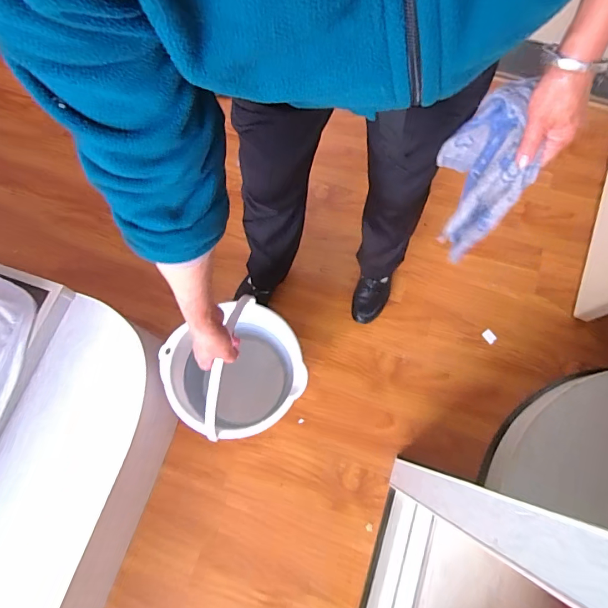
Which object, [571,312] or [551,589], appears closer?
[551,589]

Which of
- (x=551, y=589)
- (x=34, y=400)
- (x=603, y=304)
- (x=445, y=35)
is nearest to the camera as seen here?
(x=445, y=35)

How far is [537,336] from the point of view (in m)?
1.104

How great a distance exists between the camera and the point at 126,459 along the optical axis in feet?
2.477

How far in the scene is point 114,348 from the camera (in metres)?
0.824

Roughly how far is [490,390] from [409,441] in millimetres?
264

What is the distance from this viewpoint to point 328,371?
1048 millimetres

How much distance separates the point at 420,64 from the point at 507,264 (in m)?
1.079

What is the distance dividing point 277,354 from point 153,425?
303 millimetres

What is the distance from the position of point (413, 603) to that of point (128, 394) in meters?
0.717

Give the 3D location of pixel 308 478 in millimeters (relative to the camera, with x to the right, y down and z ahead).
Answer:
(10, 434, 991)

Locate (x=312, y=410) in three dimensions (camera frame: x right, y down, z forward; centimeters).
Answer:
(2.2, 27.3, 102.2)

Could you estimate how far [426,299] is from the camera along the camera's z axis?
112.3 centimetres

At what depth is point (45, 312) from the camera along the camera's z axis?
0.806m

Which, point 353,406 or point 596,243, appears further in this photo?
point 596,243

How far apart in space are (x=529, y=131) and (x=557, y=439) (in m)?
0.742

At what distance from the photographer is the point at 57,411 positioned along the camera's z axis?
0.786 m

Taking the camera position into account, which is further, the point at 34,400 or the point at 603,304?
the point at 603,304

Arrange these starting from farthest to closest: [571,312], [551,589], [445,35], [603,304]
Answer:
[571,312], [603,304], [551,589], [445,35]

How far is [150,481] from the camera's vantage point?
0.936 metres

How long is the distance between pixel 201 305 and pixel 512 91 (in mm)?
448

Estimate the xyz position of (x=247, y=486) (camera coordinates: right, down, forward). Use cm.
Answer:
(-13.9, 44.5, 97.2)

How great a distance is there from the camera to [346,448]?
3.302ft
